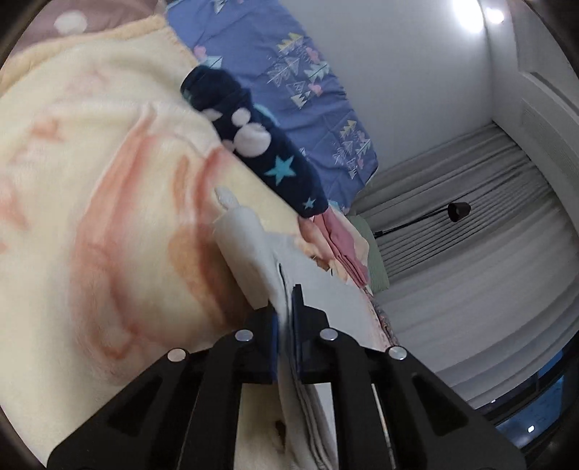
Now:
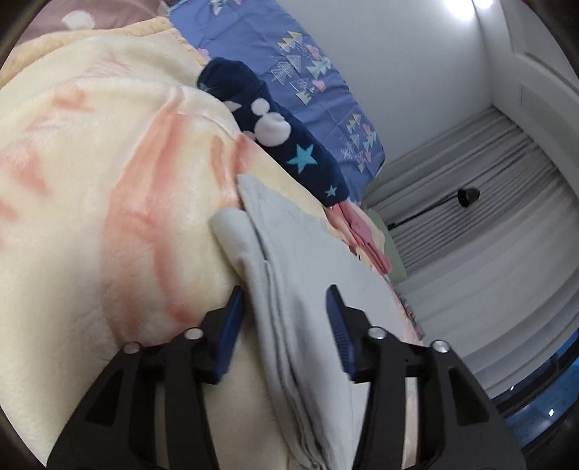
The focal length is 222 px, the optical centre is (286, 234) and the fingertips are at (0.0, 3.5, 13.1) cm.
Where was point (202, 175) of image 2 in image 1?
[161, 201]
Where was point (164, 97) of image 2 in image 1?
[134, 118]
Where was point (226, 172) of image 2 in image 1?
[188, 195]
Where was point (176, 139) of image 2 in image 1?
[140, 164]
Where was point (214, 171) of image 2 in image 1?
[175, 195]
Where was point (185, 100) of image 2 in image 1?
[157, 118]
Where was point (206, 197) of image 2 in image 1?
[162, 225]
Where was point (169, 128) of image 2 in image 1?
[135, 153]
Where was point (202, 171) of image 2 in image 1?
[161, 197]
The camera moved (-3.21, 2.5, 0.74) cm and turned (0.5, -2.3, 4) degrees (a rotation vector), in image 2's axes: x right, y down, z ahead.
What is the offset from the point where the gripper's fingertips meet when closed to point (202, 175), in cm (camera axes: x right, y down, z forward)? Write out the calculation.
Match in image 1: (161, 201)
Lens distortion: large, but it has little effect on this depth
Without the rotation = (161, 201) rotated by (-0.5, 2.3, -4) degrees = (171, 212)
Shift in y = 212 − 175 = 37 px
Pixels from centre = 212 − 234 = -22 px
Depth = (focal length × move down − pixels from centre × move ahead) ÷ shift = (222 × 2.5 − (-22) × 0.74) ÷ 37 = (555 − (-16.28)) ÷ 37 = 571.28 ÷ 37 = 15.4 cm
Right of the camera ≈ -6.3 cm
Down from the camera ≈ -4.4 cm
Offset = (right, down, depth) − fingertips = (-6.3, -4.4, 15.4) − (0.0, 3.5, 13.1) = (-6.3, -7.9, 2.3) cm
Between the fingers? no
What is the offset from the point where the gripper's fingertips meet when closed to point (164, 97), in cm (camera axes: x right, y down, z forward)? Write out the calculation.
Match in image 1: (134, 118)
Lens distortion: too large to triangulate
Depth ≈ 14.6 cm
Right of the camera ≈ -10.8 cm
Down from the camera ≈ -12.1 cm
Offset = (right, down, depth) − fingertips = (-10.8, -12.1, 14.6) − (0.0, 3.5, 13.1) = (-10.8, -15.6, 1.5) cm
Between the fingers? no
